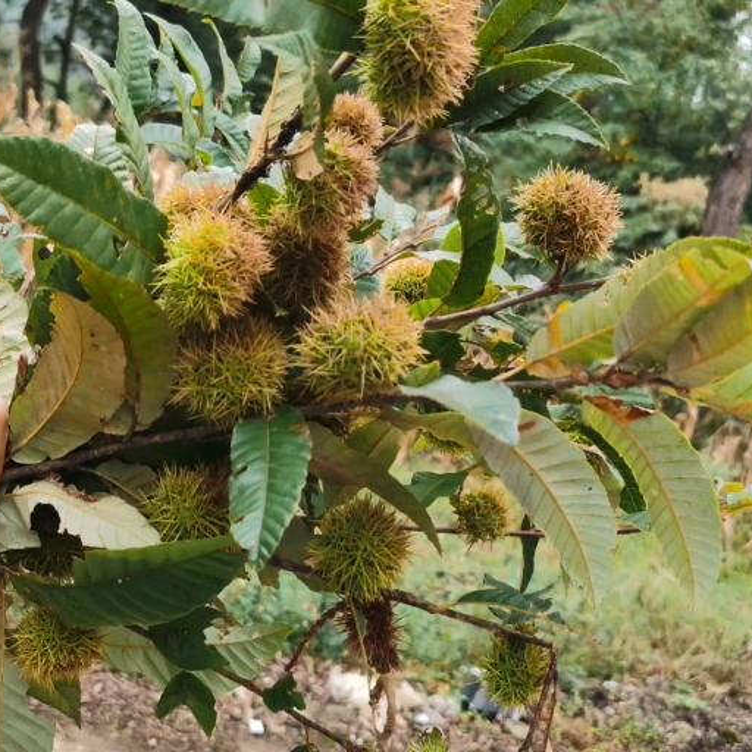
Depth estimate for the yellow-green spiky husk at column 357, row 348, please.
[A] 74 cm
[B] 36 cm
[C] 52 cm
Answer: C
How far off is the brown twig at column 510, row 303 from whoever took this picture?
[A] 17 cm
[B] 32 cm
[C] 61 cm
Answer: C
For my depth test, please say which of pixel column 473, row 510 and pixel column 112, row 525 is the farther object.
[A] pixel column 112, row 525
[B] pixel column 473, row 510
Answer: B
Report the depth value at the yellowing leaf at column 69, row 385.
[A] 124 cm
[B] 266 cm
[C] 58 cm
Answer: C
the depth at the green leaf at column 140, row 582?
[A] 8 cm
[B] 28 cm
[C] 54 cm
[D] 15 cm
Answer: C
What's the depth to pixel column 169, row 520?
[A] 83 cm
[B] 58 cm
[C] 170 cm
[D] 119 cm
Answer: B
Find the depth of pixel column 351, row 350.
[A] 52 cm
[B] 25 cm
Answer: A
